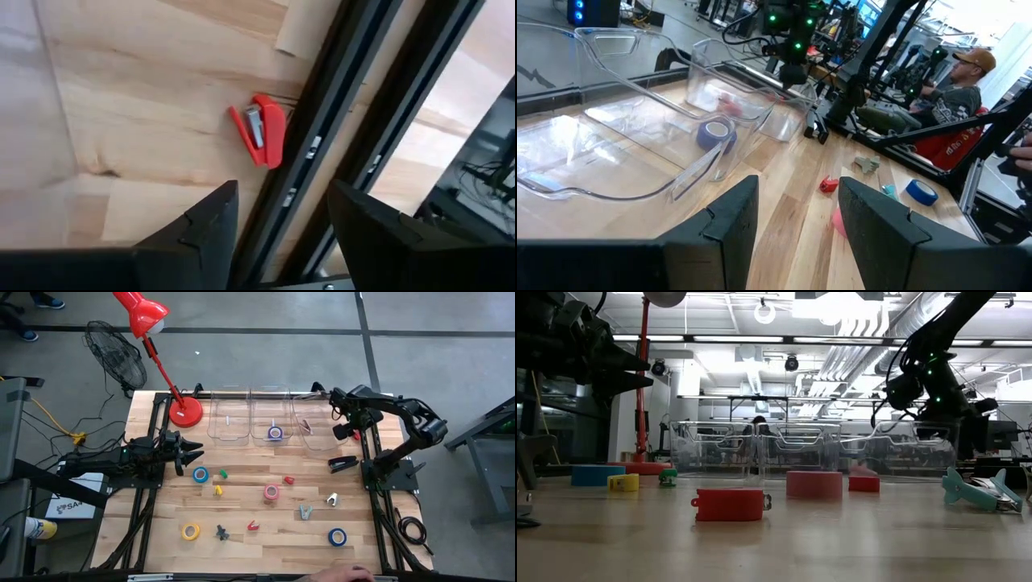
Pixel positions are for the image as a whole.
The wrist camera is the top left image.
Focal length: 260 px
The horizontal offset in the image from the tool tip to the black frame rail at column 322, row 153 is 25 mm to the right.
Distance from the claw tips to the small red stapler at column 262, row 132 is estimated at 40 mm.
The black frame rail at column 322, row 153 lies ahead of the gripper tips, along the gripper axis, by 46 mm.
